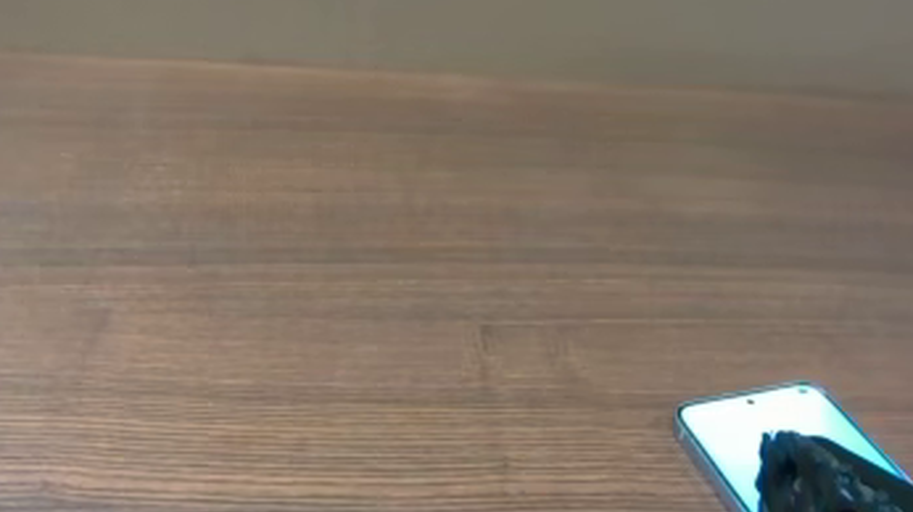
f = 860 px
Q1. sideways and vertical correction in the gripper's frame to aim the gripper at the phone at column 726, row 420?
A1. right 5.4 in; down 6.4 in

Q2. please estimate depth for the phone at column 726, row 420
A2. 13.2 in

